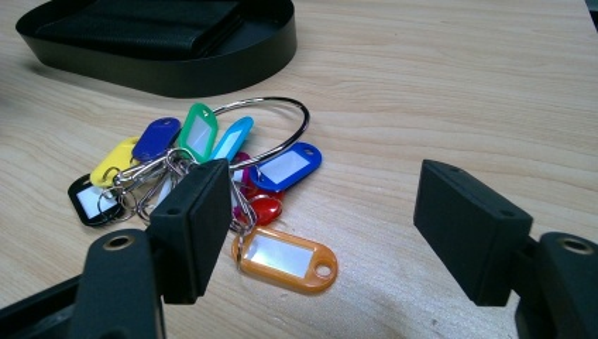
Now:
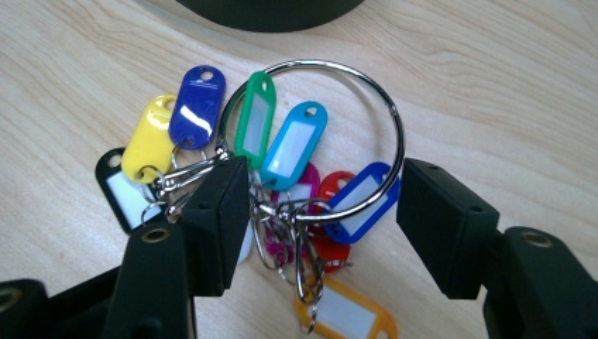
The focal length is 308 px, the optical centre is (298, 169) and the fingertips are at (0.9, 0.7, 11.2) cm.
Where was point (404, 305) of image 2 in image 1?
[341, 240]
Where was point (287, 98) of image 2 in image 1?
[226, 125]
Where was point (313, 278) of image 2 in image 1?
[244, 216]
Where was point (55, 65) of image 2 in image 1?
[56, 138]
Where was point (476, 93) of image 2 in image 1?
[372, 97]
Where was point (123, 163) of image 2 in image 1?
[91, 176]
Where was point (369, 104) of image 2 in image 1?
[289, 117]
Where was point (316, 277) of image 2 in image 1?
[246, 214]
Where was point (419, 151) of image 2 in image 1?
[335, 135]
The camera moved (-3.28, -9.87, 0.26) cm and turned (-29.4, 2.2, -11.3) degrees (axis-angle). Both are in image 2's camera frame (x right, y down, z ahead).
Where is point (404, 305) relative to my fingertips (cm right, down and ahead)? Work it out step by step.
In image 1: (341, 240)
Lens distortion: small
With the camera's turn undone = (341, 240) rotated by (29.4, -2.2, 11.3) degrees = (330, 85)
Shift in y = 85 − 305 = -220 px
Pixels from centre = 85 − 169 = -84 px
Depth = (focal length × move down − pixels from centre × move ahead) / shift = (308 × (-9.87) − (-84) × 0.26) / (-220) = (-3039.96 − (-21.84)) / (-220) = -3018.12 / (-220) = 13.7 cm
Right of the camera = (x − centre x) × depth / focal length = (404 − 298) × 13.7 / 308 = 4.7 cm
Down from the camera = (y − centre y) × depth / focal length = (305 − 169) × 13.7 / 308 = 6.0 cm
Offset = (right, down, depth) − fingertips = (4.7, 6.0, 13.7) − (0.9, 0.7, 11.2) = (3.8, 5.3, 2.5) cm
If I closed now, would that point be between the fingertips? no
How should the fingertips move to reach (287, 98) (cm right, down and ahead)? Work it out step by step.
In image 1: (226, 125)
Lens distortion: small
With the camera's turn undone = (226, 125) rotated by (29.4, -2.2, 11.3) degrees = (224, -89)
Shift in y = -89 − 98 = -187 px
Pixels from centre = -89 − 169 = -258 px
Depth = (focal length × move down − pixels from centre × move ahead) / shift = (308 × (-9.87) − (-258) × 0.26) / (-187) = (-3039.96 − (-67.08)) / (-187) = -2972.88 / (-187) = 15.9 cm
Right of the camera = (x − centre x) × depth / focal length = (287 − 298) × 15.9 / 308 = -0.6 cm
Down from the camera = (y − centre y) × depth / focal length = (98 − 169) × 15.9 / 308 = -3.7 cm
Offset = (right, down, depth) − fingertips = (-0.6, -3.7, 15.9) − (0.9, 0.7, 11.2) = (-1.5, -4.4, 4.7) cm
If I closed now, would that point be between the fingertips? no
